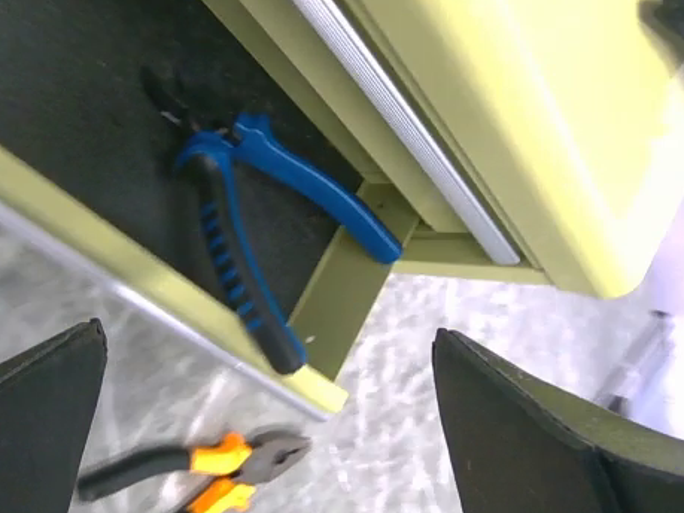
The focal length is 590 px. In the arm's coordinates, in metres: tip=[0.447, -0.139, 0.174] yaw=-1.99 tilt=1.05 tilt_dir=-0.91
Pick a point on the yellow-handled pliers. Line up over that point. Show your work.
Yellow-handled pliers: at (245, 464)
Spot straight below the gripper: (65, 304)
Gap right in the picture ≈ 0.100 m
Gap up in the picture ≈ -0.094 m
Picture right, in the arm's axes = (cos(yaw), sin(yaw)) = (cos(-1.99), sin(-1.99)) = (-0.407, -0.913)
Picture up, in the arm's axes = (-sin(yaw), cos(yaw)) = (0.913, -0.407)
Move = gap right * picture right + gap up * picture up = 0.100 * (-0.407, -0.913) + (-0.094) * (0.913, -0.407) = (-0.127, -0.053) m
New position = tip + move = (0.447, -0.139) + (-0.127, -0.053) = (0.320, -0.192) m
Distance to move = sqrt((-0.127)^2 + (-0.053)^2) = 0.138 m
Lined up to begin with (within 0.02 m)? 0.138 >= 0.02, so no
